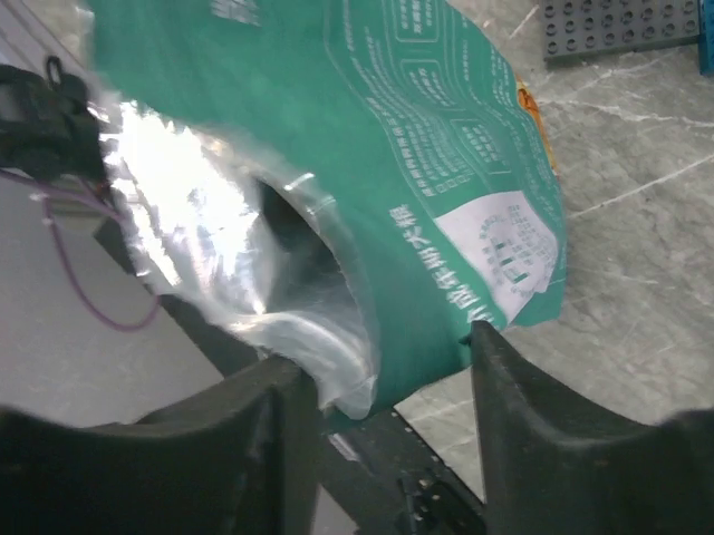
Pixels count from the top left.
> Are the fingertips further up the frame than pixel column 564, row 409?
Yes.
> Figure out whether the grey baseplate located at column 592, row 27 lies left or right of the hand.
Right.
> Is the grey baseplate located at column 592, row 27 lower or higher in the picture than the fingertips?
The grey baseplate located at column 592, row 27 is higher in the picture.
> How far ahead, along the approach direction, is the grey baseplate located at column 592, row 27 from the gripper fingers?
Close to 34.6 centimeters.
